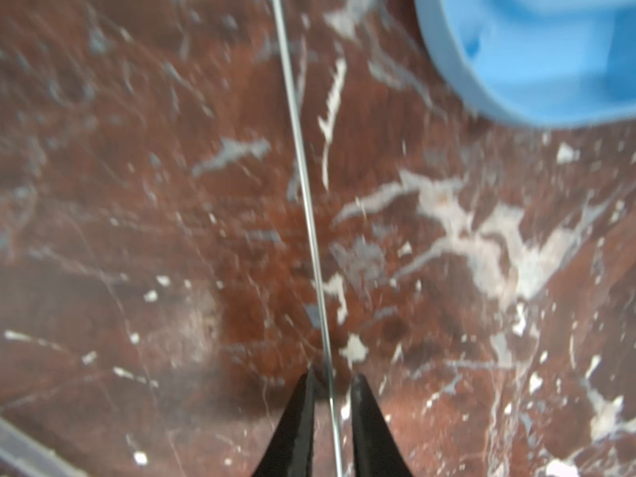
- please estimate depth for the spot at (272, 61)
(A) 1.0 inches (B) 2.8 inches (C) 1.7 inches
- (B) 2.8 inches
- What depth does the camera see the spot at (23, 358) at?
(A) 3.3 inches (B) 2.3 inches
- (A) 3.3 inches
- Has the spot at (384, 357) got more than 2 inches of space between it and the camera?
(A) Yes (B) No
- (A) Yes
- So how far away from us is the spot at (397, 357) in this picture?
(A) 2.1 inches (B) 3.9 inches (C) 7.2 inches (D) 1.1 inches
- (B) 3.9 inches
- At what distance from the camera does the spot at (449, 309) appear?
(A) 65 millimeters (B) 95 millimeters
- (B) 95 millimeters
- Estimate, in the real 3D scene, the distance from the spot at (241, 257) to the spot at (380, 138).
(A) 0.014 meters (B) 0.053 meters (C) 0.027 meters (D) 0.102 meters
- (B) 0.053 meters
